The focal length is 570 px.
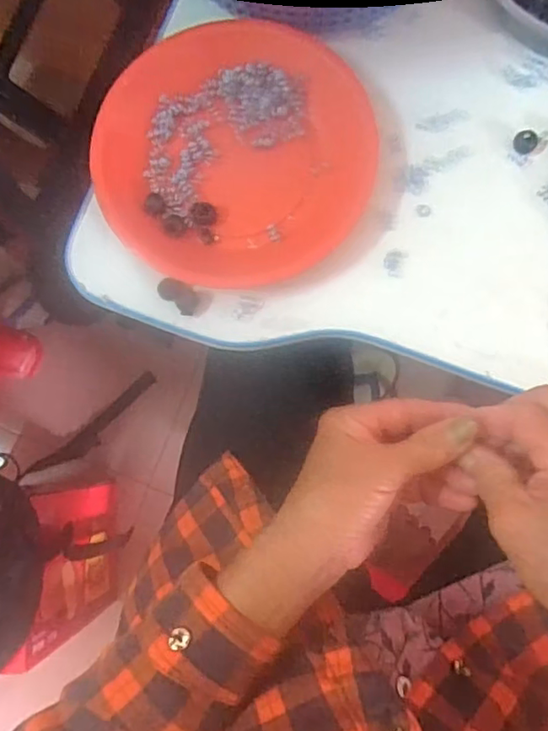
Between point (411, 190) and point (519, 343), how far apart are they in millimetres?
132

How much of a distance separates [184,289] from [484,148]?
239 mm

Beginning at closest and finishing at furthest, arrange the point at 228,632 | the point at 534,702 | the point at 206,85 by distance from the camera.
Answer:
the point at 228,632, the point at 534,702, the point at 206,85

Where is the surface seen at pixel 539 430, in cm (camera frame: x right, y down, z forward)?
(13.3, 3.2, 28.7)

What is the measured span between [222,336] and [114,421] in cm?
71.4

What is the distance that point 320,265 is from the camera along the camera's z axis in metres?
0.410

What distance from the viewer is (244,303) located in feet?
1.341

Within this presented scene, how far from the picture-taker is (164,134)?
429 millimetres

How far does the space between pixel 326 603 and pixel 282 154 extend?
12.45 inches

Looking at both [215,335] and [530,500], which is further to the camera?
[215,335]

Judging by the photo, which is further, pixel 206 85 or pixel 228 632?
pixel 206 85

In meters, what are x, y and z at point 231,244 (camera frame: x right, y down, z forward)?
(-0.031, -0.087, 0.414)

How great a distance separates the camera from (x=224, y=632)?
0.321m

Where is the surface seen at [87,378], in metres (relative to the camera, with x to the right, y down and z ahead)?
(-0.344, 0.023, 1.059)

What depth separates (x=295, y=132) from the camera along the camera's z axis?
42.1cm

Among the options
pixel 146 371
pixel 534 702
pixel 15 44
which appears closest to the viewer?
pixel 534 702

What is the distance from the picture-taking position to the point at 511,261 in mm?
401

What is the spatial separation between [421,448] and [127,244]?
0.238 meters

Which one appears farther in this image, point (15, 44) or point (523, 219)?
point (15, 44)

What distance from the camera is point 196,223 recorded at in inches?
16.19

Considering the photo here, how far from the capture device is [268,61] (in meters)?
0.421

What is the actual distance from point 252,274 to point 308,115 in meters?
0.124

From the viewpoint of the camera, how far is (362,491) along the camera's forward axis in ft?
1.030
